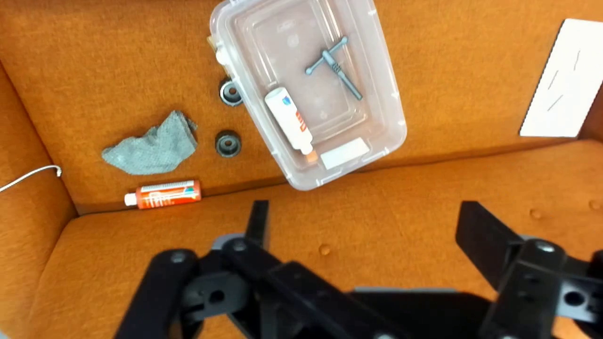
* **the grey cloth at x=152, y=149 est. width:** 102 millimetres.
* **the grey cloth at x=152, y=149 estimated length:** 193 millimetres.
* **the orange bottle at x=170, y=195 distance to camera:** 834 millimetres.
